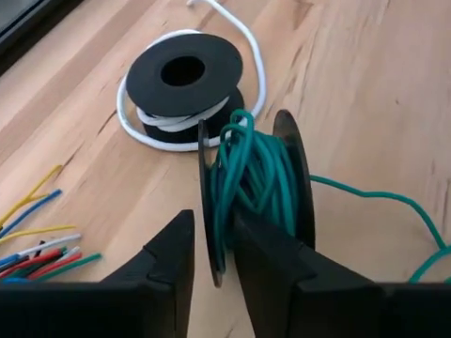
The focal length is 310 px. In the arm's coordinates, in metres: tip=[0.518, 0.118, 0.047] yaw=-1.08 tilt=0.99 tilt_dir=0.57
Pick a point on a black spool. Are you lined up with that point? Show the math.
Black spool: at (295, 178)
Spot straight below the gripper: (213, 224)
Error right in the image ≈ 0.029 m
Error up in the image ≈ 0.010 m
Image right, in the arm's axes = (cos(yaw), sin(yaw)) = (cos(-1.08), sin(-1.08)) = (0.471, -0.882)
Image up, in the arm's axes = (-sin(yaw), cos(yaw)) = (0.882, 0.471)
Move = error right × image right + error up × image up = 0.029 × (0.471, -0.882) + 0.010 × (0.882, 0.471) = (0.022, -0.021) m
New position = tip + move = (0.518, 0.118) + (0.022, -0.021) = (0.540, 0.097) m
Length of the move = √(0.022² + (-0.021)²) = 0.030 m
Lined up (within 0.02 m)? 0.030 ≥ 0.02, so no
